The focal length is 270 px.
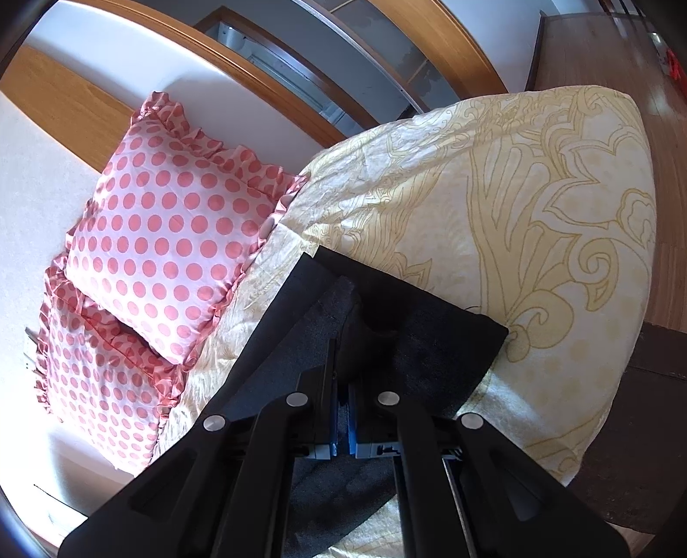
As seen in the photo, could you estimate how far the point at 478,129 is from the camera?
15.5 centimetres

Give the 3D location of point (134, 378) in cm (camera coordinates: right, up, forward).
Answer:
(-45.3, -21.6, 41.6)

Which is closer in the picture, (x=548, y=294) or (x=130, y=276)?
(x=548, y=294)

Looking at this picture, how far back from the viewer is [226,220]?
1.291 feet

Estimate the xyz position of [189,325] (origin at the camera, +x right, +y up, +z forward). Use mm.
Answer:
(-273, -82, 412)

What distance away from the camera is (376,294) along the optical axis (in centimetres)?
15.0

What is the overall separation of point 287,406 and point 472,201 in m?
0.135

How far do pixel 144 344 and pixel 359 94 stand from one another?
235.2cm

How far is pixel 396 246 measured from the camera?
0.165 metres

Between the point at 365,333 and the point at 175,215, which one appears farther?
the point at 175,215

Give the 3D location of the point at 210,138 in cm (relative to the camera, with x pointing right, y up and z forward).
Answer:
(-27.7, 29.4, 45.4)

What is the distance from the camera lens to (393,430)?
67 millimetres

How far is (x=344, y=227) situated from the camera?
227 mm

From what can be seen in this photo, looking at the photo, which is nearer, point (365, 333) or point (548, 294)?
point (548, 294)

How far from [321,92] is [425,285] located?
249.5 centimetres

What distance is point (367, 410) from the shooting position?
0.246 ft

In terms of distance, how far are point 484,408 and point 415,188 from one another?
0.148 m

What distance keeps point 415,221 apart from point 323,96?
8.409ft

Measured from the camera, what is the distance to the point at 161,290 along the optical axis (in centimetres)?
37.4

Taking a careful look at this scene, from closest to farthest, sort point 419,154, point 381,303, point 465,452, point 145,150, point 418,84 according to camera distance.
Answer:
point 465,452 < point 381,303 < point 419,154 < point 145,150 < point 418,84

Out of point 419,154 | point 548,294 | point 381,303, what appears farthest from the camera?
point 419,154

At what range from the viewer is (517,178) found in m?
0.114

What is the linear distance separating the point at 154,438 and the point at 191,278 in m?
0.421
